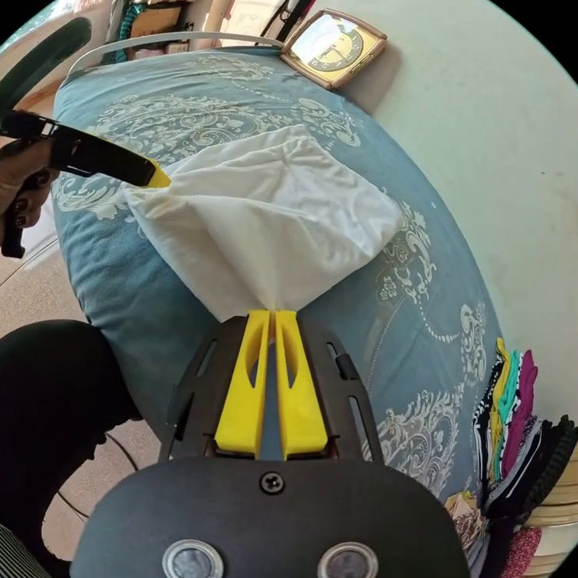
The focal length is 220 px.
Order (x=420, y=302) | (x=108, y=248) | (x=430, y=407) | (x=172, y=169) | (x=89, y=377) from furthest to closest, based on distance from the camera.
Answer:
(x=420, y=302) → (x=430, y=407) → (x=172, y=169) → (x=108, y=248) → (x=89, y=377)

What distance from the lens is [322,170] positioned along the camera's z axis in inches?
16.51

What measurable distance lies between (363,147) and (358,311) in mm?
561

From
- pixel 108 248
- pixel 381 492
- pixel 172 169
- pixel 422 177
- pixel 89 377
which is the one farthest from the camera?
pixel 422 177

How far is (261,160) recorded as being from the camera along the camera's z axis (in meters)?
0.35

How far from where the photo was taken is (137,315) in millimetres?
208

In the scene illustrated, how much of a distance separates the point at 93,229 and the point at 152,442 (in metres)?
0.84

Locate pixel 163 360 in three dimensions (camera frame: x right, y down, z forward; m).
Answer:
(-0.140, 0.077, 0.205)

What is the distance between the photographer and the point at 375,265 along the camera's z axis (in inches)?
16.05

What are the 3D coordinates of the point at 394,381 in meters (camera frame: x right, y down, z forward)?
(0.194, 0.159, 0.339)

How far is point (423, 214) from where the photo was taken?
1.960 feet

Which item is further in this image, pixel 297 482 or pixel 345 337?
pixel 345 337

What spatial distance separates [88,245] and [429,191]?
0.98 metres

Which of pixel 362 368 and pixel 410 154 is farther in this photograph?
pixel 410 154

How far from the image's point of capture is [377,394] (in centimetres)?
31.3

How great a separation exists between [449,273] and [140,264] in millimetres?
754

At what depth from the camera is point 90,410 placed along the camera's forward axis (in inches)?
5.37

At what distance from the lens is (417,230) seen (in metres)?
0.55

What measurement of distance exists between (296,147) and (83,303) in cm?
45.7

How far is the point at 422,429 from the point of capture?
0.34m

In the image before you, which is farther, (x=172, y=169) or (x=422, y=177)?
(x=422, y=177)

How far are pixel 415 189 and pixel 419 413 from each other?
67.7 centimetres

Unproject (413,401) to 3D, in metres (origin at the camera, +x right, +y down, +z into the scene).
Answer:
(0.249, 0.209, 0.345)
